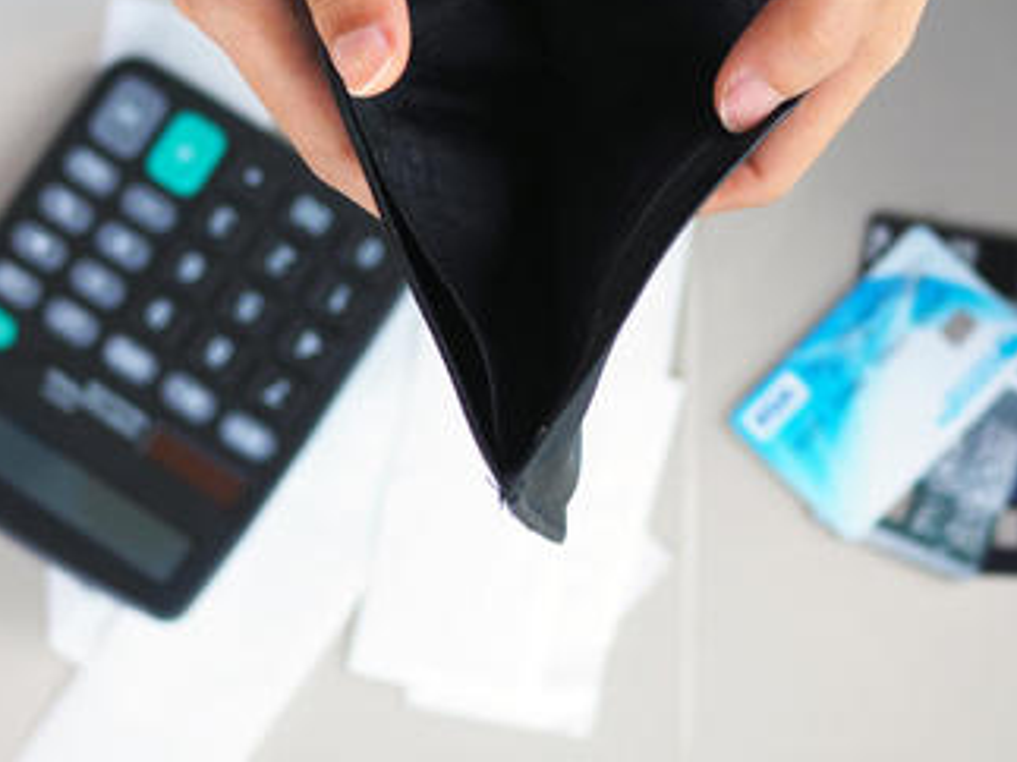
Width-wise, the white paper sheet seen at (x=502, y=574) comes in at 8.5 centimetres.
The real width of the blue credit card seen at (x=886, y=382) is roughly 5.7 centimetres.
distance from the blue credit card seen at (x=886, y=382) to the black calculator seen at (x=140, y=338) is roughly 23.4 centimetres
